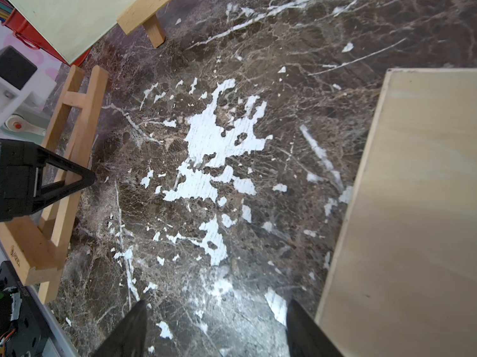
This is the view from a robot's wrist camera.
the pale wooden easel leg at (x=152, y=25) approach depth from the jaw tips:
27.8 cm
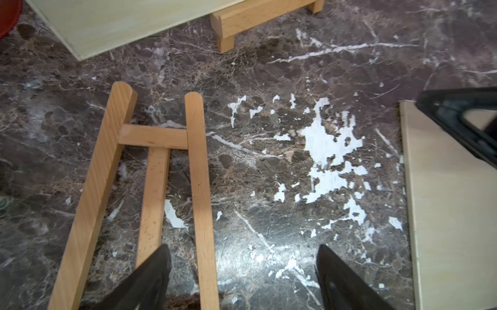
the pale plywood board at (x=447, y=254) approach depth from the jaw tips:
10.6 cm
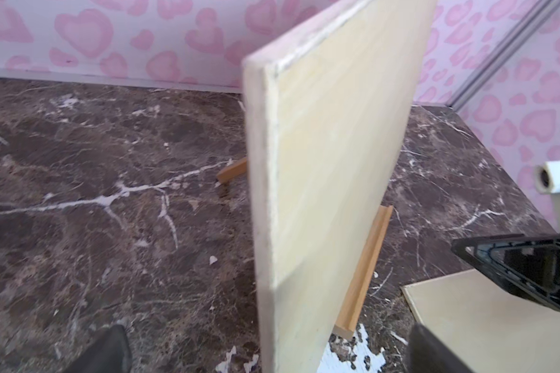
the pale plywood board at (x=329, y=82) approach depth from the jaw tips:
3.9 cm
